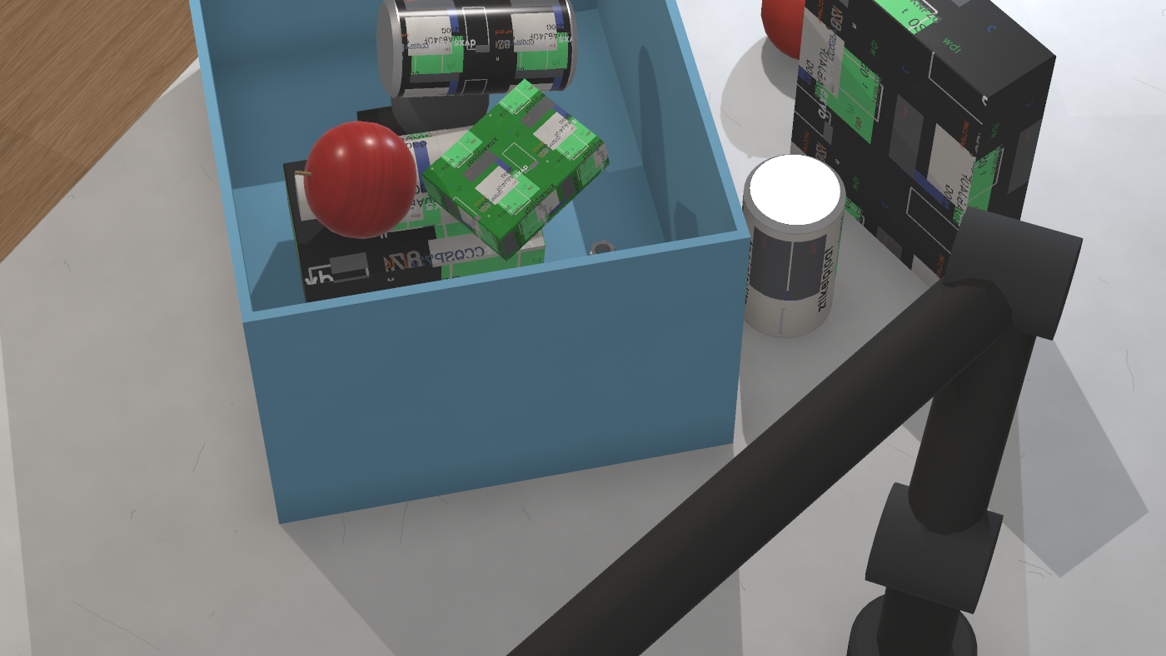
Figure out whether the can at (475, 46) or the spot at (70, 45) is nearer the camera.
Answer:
the can at (475, 46)
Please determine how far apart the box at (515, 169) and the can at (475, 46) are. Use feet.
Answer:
0.3 feet
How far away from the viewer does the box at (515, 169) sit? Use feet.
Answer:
5.3 feet
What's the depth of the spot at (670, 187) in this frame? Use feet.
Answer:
5.7 feet
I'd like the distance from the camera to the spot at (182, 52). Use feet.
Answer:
9.4 feet
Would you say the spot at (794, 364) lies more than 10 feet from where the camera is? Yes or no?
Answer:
no
